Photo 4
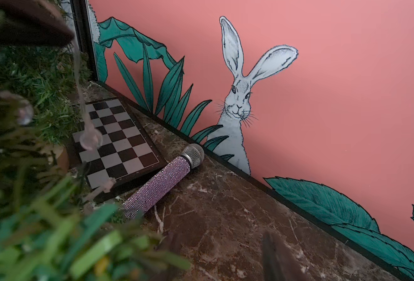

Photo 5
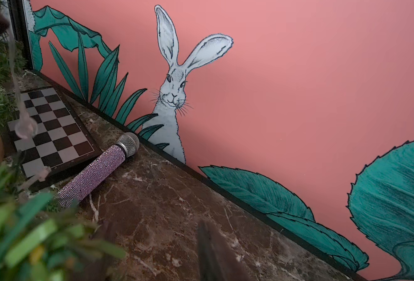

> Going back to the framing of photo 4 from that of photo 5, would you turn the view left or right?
left
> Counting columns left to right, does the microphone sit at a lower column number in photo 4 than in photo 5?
no
